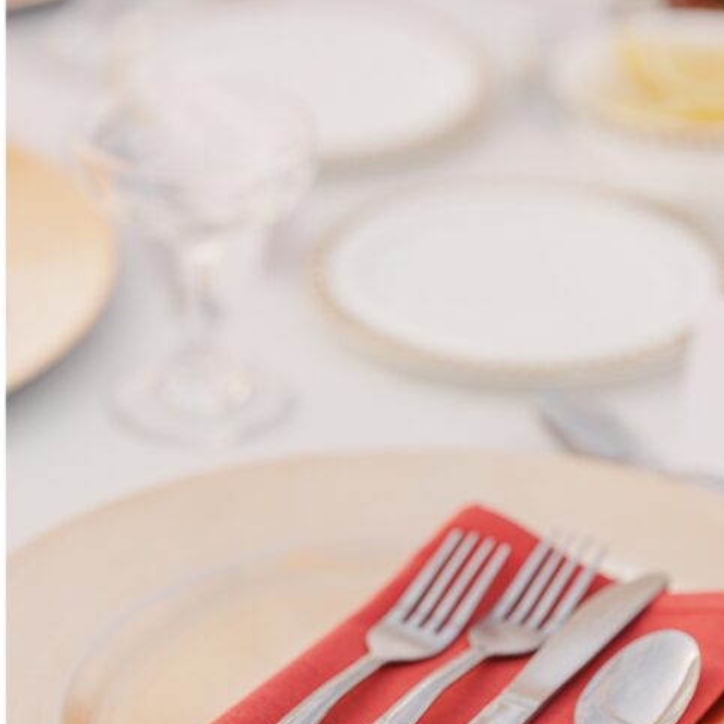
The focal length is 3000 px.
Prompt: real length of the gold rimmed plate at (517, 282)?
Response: 16.5 cm

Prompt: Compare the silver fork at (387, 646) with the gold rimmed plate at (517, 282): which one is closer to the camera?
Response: the silver fork

